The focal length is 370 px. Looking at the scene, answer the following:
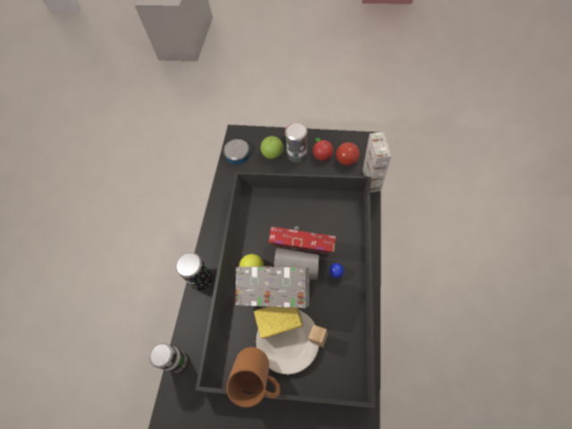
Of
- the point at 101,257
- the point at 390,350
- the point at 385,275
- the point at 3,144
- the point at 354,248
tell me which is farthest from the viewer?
the point at 3,144

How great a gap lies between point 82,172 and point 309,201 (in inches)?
62.83

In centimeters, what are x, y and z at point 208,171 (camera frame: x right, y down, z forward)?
(-43.3, -24.3, 205.7)

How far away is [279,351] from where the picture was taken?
0.923m

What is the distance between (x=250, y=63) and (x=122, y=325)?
1.781 meters

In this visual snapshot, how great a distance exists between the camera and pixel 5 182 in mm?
2117

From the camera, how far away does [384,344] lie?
1556mm

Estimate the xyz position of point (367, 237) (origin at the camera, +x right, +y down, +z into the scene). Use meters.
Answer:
(0.222, 0.062, 0.995)

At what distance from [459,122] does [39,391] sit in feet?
8.089

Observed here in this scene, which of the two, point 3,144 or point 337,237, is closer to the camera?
point 337,237

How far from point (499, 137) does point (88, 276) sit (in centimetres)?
227.8

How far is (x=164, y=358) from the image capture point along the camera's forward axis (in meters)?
0.812

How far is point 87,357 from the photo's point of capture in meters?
1.614

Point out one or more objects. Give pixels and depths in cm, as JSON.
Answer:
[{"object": "can", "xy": [237, 151], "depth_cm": 120.4}, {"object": "box", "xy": [301, 240], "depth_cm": 95.8}, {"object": "mug", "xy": [249, 379], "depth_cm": 88.1}]

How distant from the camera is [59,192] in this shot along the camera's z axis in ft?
6.748

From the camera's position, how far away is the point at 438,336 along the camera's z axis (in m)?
1.557

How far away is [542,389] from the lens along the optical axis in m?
1.438

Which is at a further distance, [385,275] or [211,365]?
[385,275]
